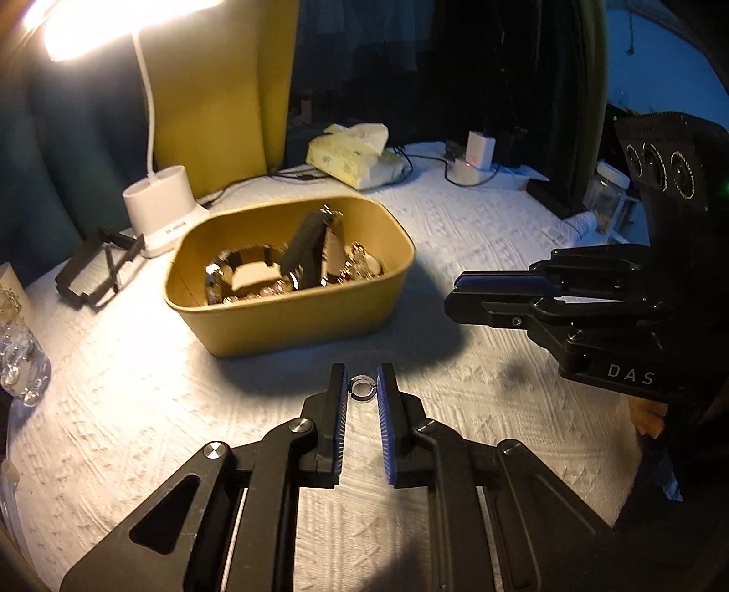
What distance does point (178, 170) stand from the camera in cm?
27.7

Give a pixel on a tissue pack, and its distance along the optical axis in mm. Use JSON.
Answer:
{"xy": [351, 155], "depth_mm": 327}

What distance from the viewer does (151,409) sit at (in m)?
0.135

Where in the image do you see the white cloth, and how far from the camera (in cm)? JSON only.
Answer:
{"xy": [137, 410], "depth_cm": 13.2}

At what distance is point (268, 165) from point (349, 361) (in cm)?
38.2

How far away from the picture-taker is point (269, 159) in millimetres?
407

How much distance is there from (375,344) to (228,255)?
122mm

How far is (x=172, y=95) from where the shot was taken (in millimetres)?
229

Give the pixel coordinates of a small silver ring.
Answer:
[362,388]

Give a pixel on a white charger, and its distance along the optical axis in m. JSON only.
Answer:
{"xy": [476, 157], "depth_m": 0.385}

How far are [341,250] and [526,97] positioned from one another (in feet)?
3.144

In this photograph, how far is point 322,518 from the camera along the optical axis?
106 millimetres

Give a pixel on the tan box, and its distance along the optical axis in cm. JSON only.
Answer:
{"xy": [292, 314], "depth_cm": 15.1}

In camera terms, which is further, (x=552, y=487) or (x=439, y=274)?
(x=439, y=274)

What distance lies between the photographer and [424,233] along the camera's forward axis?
289mm

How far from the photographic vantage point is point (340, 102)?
0.444 meters

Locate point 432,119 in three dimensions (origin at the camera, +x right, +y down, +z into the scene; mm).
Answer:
(177, -442, 578)

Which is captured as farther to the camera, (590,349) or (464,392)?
(464,392)

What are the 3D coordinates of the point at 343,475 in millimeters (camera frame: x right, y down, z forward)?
(-9, 92, 125)

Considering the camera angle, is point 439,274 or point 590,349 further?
point 439,274

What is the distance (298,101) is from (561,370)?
51.5 cm

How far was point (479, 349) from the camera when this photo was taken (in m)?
0.185
